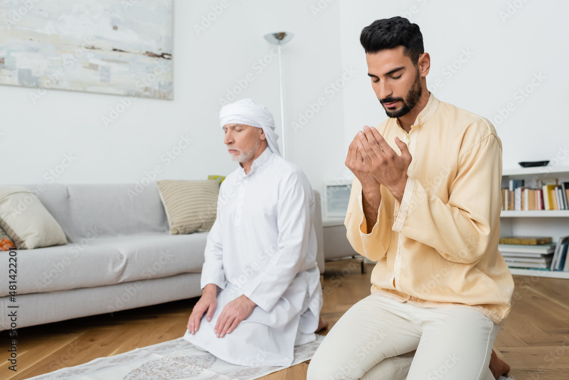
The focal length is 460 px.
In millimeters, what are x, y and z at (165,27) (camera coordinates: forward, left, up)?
(3963, 1019, 1397)

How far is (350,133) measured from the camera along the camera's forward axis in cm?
543

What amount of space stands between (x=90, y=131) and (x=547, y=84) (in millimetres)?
3831

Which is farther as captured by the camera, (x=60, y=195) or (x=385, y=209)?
(x=60, y=195)

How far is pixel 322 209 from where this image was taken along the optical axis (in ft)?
17.4

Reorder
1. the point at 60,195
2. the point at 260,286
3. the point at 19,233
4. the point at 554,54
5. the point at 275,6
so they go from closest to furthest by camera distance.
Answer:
the point at 260,286 → the point at 19,233 → the point at 60,195 → the point at 554,54 → the point at 275,6

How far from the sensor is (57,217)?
297 centimetres

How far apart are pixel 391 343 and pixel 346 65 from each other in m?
4.65

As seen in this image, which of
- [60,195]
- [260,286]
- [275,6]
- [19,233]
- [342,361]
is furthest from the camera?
[275,6]

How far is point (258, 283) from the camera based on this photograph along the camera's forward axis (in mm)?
2033

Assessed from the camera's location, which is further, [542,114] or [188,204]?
[542,114]

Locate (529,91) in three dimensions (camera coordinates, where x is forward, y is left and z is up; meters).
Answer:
(4.12, -2.19, 0.88)

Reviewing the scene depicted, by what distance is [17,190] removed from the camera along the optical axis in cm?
266

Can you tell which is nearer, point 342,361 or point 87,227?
point 342,361

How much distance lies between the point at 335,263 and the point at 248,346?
2925mm

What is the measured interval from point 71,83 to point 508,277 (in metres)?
3.24

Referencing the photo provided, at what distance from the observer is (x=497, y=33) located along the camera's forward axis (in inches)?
168

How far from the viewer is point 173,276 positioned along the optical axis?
2818mm

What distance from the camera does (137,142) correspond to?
376cm

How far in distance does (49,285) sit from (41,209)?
577mm

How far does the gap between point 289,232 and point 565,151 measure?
302cm

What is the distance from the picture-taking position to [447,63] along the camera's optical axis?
4617 mm

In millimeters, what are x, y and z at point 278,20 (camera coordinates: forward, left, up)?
(4930, 64, 1805)
